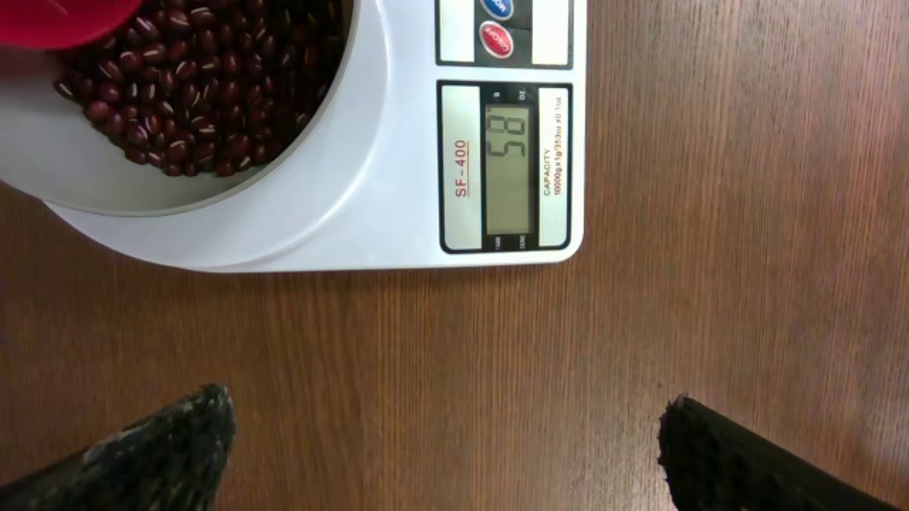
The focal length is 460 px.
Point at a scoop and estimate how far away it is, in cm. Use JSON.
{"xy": [43, 23], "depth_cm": 12.4}
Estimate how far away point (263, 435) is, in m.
0.218
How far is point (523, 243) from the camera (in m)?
0.194
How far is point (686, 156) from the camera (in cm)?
21.2
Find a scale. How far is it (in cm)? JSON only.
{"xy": [428, 179], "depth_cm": 18.4}
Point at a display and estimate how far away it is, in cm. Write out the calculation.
Pixel: (509, 206)
Opposite edges: (506, 105), (510, 232)
Span in pixels = √((510 − 506)² + (232 − 105)²) = 127 px
True span ≈ 5.2 cm
Depth = focal length × true span ÷ span in pixels = 460 × 5.2 ÷ 127 = 18.8 cm
